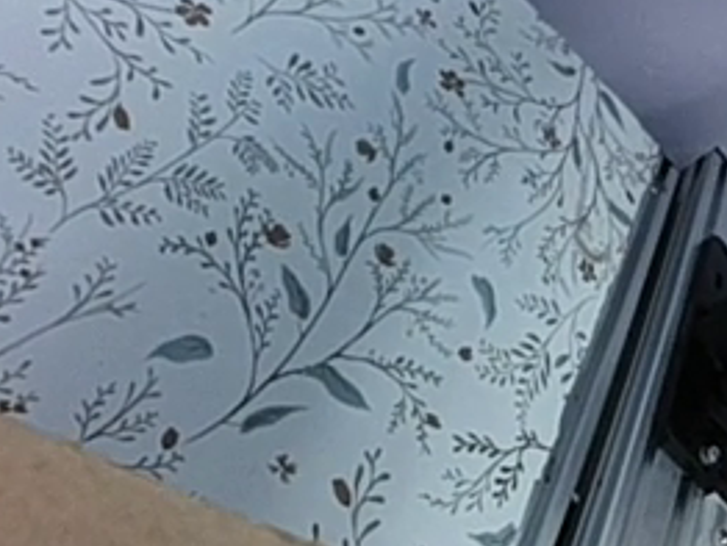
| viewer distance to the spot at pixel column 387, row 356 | 395 mm. |
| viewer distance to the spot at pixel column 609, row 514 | 430 mm. |
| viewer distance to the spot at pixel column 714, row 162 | 688 mm. |
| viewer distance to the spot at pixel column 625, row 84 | 700 mm. |
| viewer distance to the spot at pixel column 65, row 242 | 327 mm. |
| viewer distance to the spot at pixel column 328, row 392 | 368 mm. |
